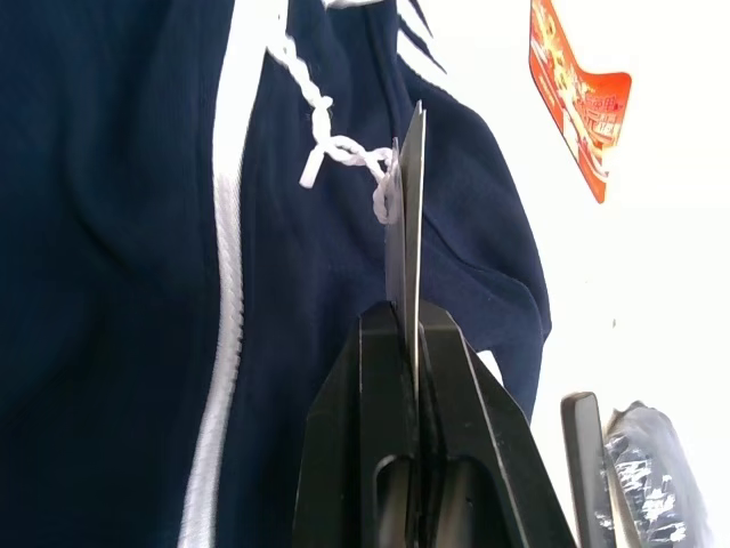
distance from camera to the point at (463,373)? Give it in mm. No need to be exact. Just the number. 66
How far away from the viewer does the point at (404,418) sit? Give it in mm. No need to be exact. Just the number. 60
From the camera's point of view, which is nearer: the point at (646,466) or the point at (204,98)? point at (204,98)
